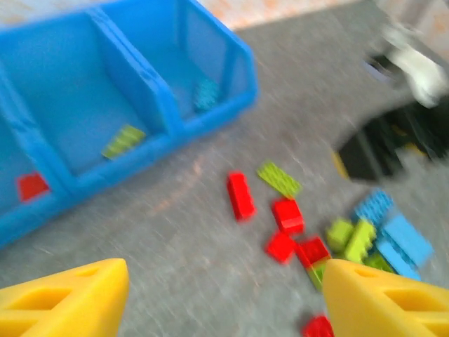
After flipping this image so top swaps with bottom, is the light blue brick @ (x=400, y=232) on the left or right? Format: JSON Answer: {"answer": "right"}
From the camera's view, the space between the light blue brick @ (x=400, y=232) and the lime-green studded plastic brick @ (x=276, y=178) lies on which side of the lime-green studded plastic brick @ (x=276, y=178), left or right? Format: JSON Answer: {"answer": "right"}
